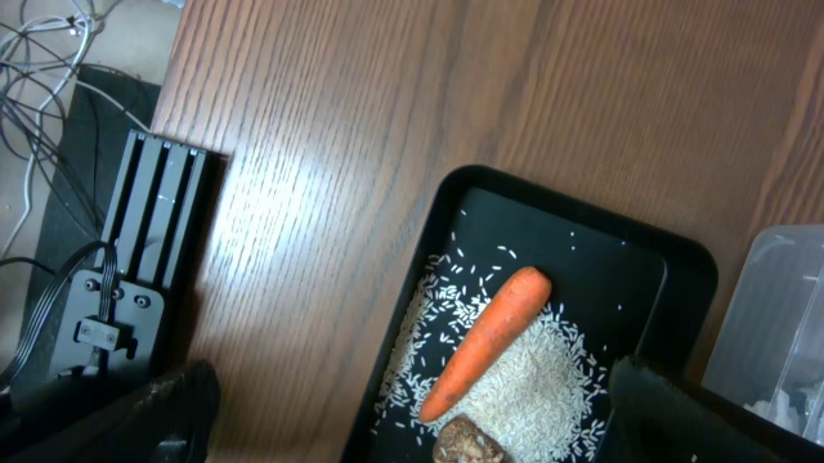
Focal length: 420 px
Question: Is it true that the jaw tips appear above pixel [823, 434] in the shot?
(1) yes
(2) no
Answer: 1

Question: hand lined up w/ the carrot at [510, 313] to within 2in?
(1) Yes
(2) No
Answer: 2

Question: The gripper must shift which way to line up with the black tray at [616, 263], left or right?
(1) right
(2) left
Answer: 1

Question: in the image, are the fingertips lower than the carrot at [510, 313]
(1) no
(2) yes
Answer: 2

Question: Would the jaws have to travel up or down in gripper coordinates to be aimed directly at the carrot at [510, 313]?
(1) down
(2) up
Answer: 1

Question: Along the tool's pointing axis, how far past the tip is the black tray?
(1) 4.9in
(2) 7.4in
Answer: 2

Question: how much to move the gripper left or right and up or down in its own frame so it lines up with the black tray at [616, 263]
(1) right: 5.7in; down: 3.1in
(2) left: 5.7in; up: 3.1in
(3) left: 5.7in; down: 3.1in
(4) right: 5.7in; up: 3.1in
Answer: 1

